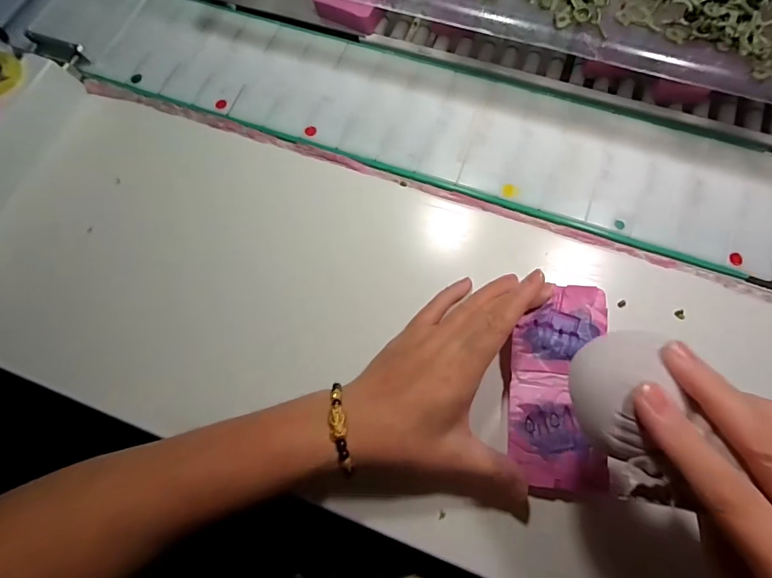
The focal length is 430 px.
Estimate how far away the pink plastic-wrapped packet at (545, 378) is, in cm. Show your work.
Endpoints: (555, 287), (558, 496)
Actual span ≈ 15.1 cm
Apparent span = √((558 - 555)² + (496 - 287)²) = 209 px
Depth = focal length · actual span / apparent span = 430 · 15.1 / 209 = 31.1 cm
